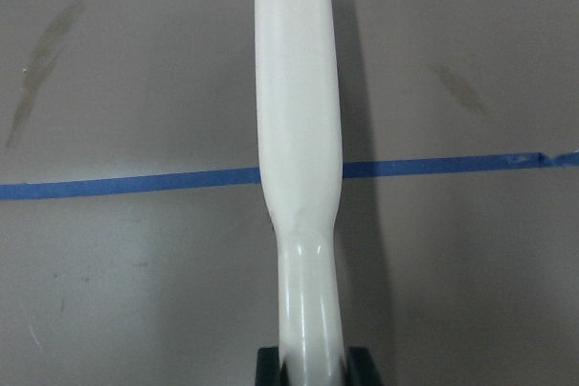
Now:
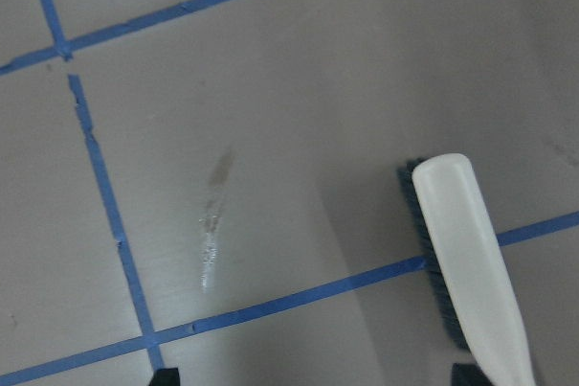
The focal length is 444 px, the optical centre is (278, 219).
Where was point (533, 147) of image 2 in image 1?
[425, 73]
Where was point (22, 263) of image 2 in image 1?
out of view
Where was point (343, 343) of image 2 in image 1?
[155, 250]
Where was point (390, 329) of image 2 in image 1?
[216, 245]
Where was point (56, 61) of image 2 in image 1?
out of view
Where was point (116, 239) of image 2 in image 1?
out of view
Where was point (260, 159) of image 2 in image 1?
[111, 15]
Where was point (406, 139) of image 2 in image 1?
hidden
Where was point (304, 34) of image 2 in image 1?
out of view
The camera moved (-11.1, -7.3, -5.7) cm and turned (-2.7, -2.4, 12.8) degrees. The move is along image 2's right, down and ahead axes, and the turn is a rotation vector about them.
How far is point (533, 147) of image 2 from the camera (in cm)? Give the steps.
Same point in image 1: (425, 73)
Lens distortion: small
Without the rotation = (425, 73) rotated by (2.7, 2.4, -12.8) degrees = (409, 15)
Disparity in y = 15 - 147 = -132 px
Pixels from centre = 15 - 219 = -204 px
Depth = (focal length · move down - pixels from centre · move ahead) / disparity = (444 · (-7.3) - (-204) · (-5.7)) / (-132) = (-3241.2 - 1162.8) / (-132) = -4404 / (-132) = 33.4 cm
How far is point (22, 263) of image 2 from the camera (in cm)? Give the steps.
Same point in image 1: out of view, so can't triangulate
Depth ≈ 35.3 cm
